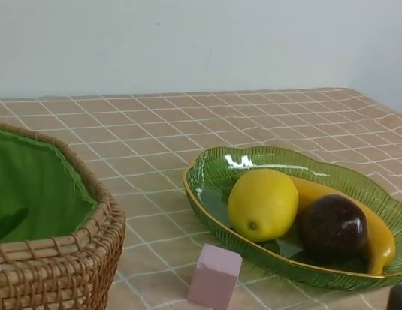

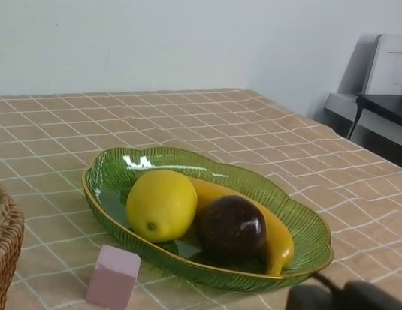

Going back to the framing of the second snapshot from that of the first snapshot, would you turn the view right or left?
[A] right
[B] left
A
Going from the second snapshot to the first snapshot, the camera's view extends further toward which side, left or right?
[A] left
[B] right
A
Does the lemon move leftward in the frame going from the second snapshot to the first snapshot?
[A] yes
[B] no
B
